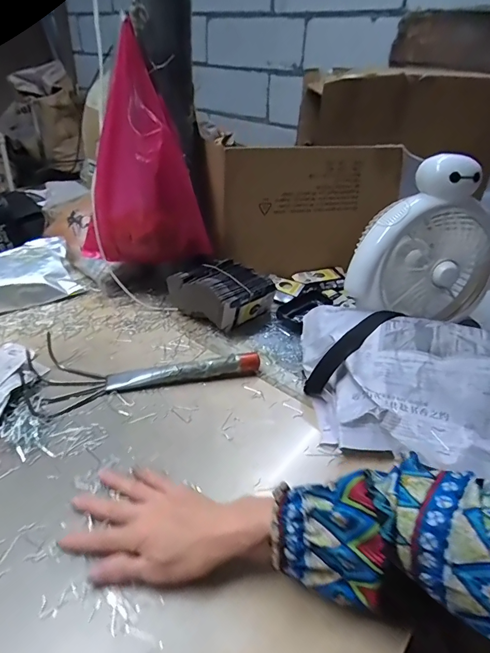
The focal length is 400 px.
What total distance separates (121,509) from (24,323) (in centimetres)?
40.8

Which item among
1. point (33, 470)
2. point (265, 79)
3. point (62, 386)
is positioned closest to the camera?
point (33, 470)

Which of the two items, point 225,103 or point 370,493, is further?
point 225,103

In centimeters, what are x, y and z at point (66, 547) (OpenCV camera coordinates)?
(-16.3, 20.2, 36.9)

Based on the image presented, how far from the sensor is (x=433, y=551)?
10.95 inches

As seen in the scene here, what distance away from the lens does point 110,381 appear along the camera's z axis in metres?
0.54

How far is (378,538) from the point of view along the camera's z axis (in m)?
0.29

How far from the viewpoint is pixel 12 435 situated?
17.91 inches

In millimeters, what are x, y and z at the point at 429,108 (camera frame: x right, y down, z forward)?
(524, -619, 1145)

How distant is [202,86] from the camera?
2.17 m

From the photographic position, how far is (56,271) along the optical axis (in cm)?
74.8

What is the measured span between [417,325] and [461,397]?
108 mm

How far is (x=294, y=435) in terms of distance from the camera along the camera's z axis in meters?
0.49

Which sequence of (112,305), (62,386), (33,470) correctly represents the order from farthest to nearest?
(112,305)
(62,386)
(33,470)

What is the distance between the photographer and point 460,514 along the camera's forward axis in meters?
0.28

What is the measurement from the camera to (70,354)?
60.0 centimetres

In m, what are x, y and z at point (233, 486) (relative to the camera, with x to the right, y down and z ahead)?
(-0.012, 0.171, 0.431)

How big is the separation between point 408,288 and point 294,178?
29.8 cm

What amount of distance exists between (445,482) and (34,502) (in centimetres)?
38.1

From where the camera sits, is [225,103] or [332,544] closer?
[332,544]

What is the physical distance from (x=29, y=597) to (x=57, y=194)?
0.79 m

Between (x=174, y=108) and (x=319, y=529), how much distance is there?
598 mm

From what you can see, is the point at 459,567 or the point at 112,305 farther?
the point at 112,305
